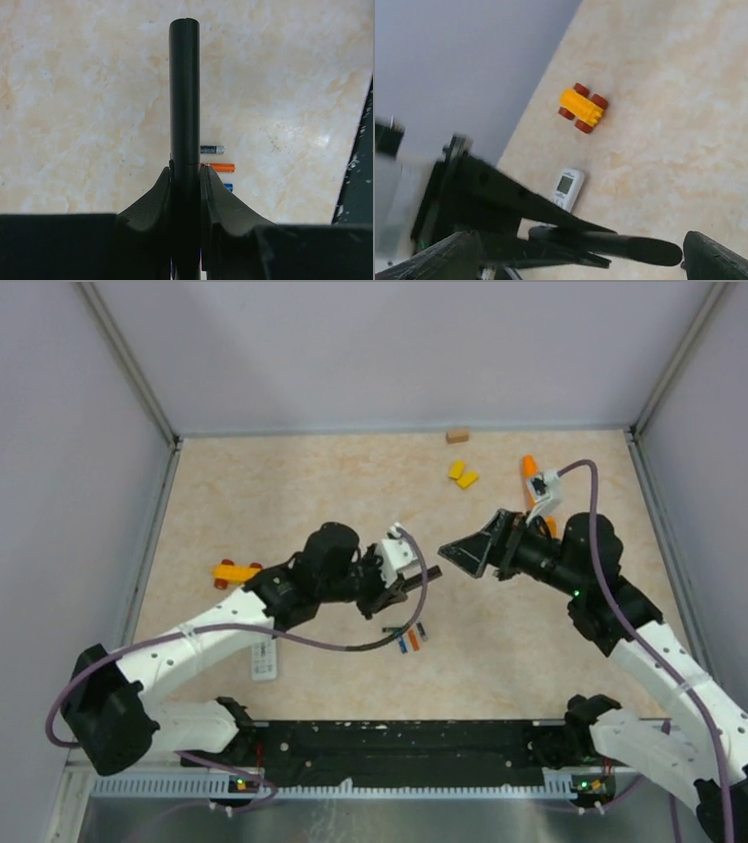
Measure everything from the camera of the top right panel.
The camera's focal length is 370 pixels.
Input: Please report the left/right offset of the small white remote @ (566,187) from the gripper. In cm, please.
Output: left: 2.8 centimeters
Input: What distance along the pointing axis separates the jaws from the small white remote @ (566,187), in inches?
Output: 11.4 inches
